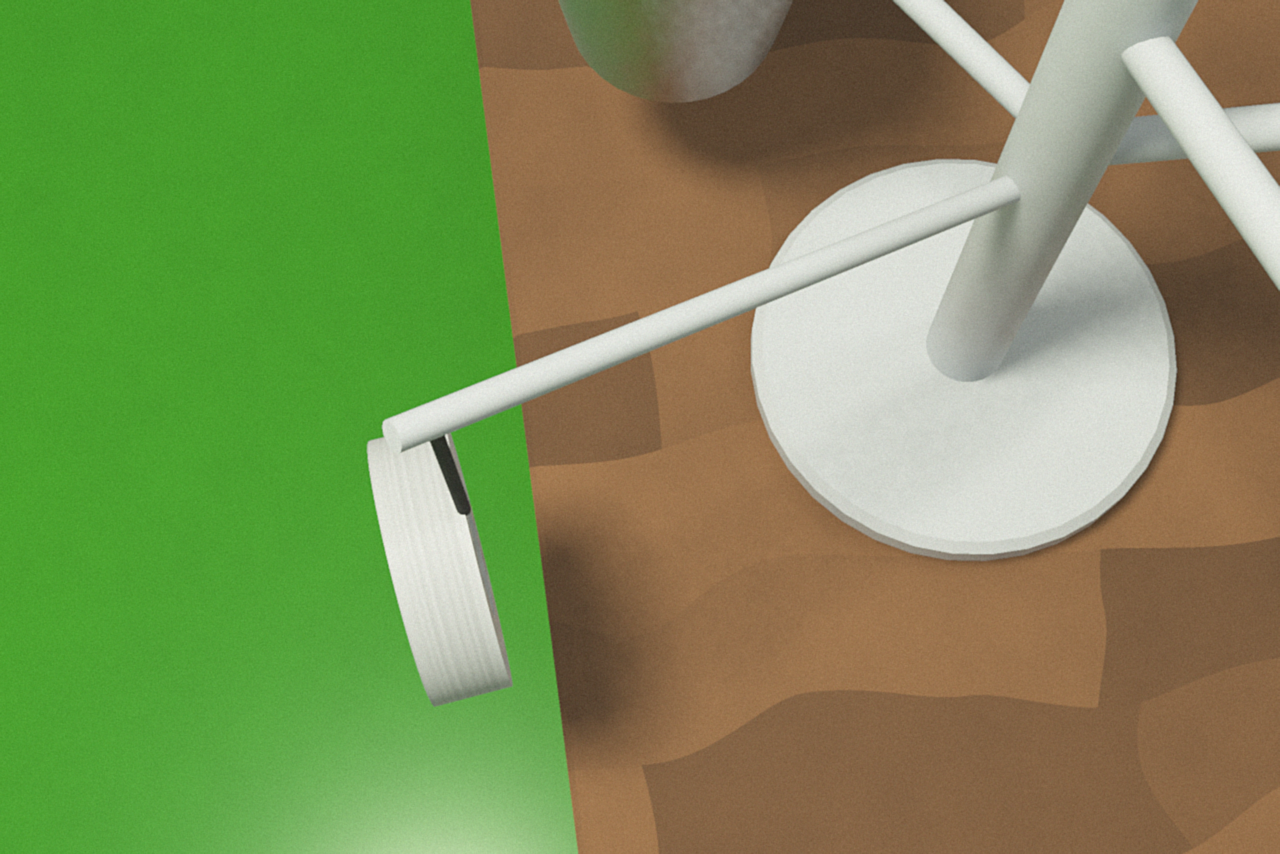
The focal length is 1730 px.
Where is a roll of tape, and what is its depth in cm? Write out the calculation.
Position in the image: (438, 575)
Endpoints: (392, 576), (482, 553)
Span in the image = √((482 - 392)² + (576 - 553)²) = 93 px
True span ≈ 2.1 cm
Distance = focal length · true span / span in the image = 1730 · 2.1 / 93 = 39.1 cm
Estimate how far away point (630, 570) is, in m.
0.520
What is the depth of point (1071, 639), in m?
0.513
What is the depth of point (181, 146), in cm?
139.9
